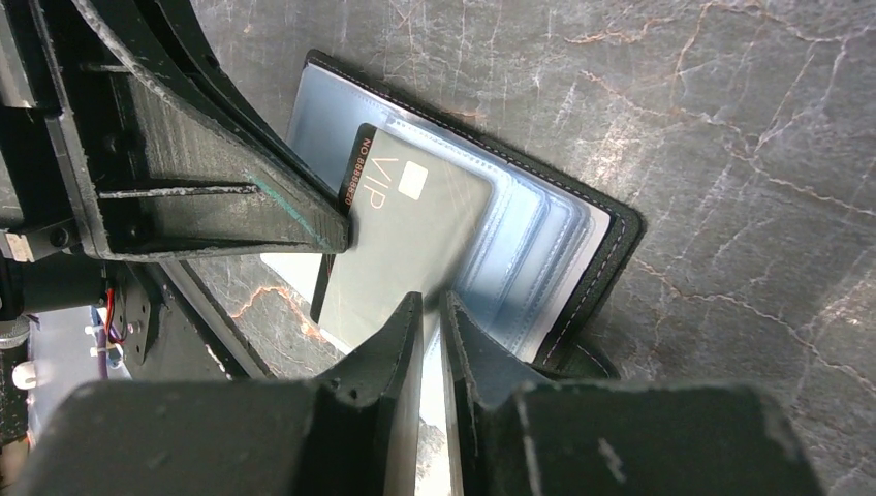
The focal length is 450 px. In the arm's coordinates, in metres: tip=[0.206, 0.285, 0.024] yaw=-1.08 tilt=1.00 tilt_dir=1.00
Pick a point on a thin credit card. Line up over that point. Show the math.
Thin credit card: at (414, 198)
Spot straight below the gripper: (461, 294)
Offset right in the image ≈ -0.008 m
Offset up in the image ≈ 0.035 m
Image right, in the arm's axes = (cos(yaw), sin(yaw)) = (cos(-1.08), sin(-1.08)) = (0.471, -0.882)
Image up, in the arm's axes = (-sin(yaw), cos(yaw)) = (0.882, 0.471)
Move = offset right × image right + offset up × image up = -0.008 × (0.471, -0.882) + 0.035 × (0.882, 0.471) = (0.027, 0.024) m
Goal = tip + move = (0.206, 0.285) + (0.027, 0.024) = (0.233, 0.309) m
Distance to move = √(0.027² + 0.024²) = 0.036 m
Lined up to begin with (within 0.02 m)? 0.036 ≥ 0.02, so no
